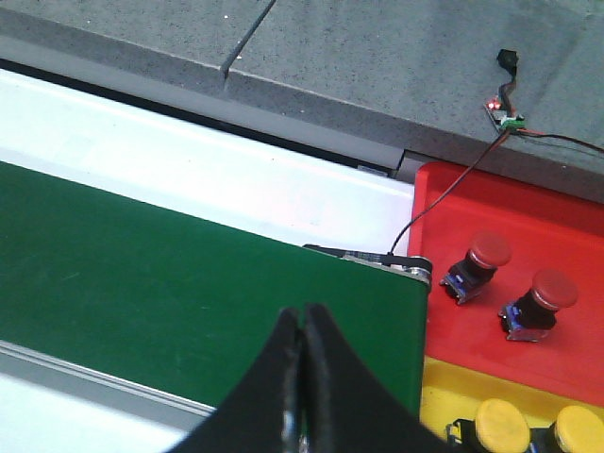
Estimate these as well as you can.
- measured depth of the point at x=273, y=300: 0.37 m
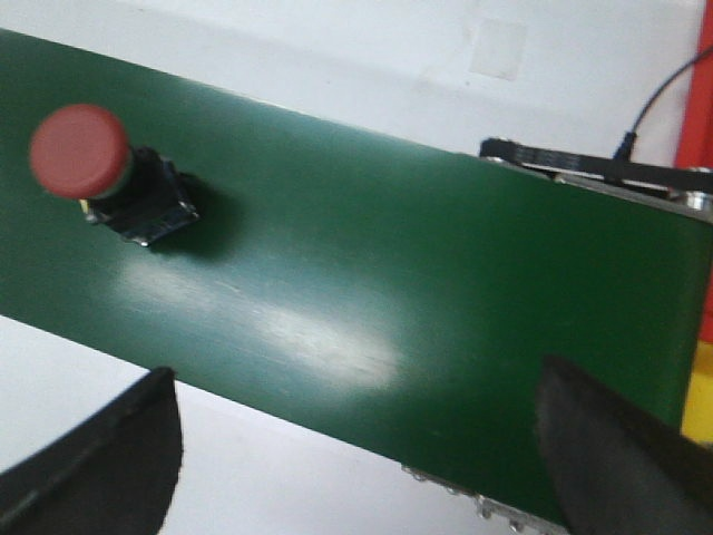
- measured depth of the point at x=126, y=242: 0.28 m
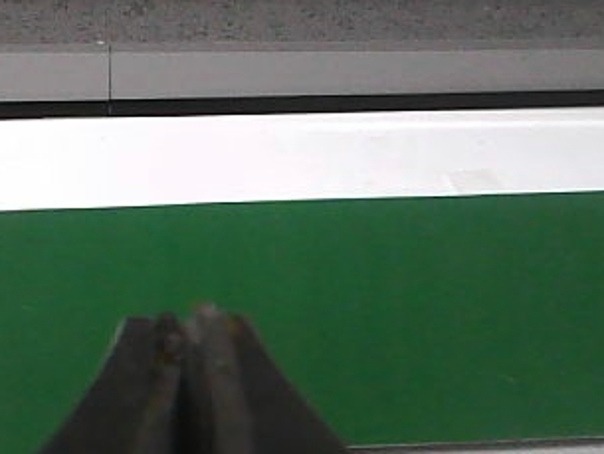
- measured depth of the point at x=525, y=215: 0.49 m
